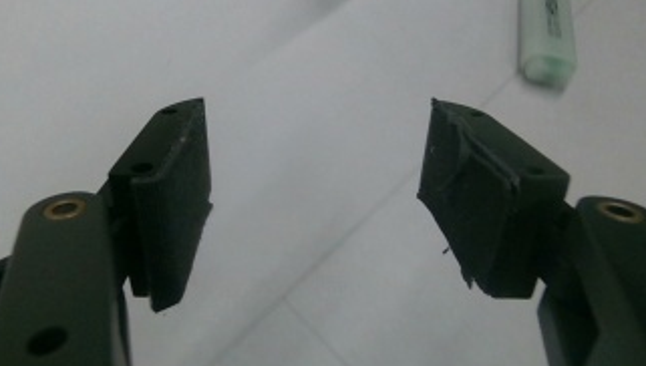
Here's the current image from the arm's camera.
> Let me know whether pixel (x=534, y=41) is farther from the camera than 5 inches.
Yep
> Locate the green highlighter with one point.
(x=548, y=11)
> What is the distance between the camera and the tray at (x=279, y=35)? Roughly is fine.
No tray in view
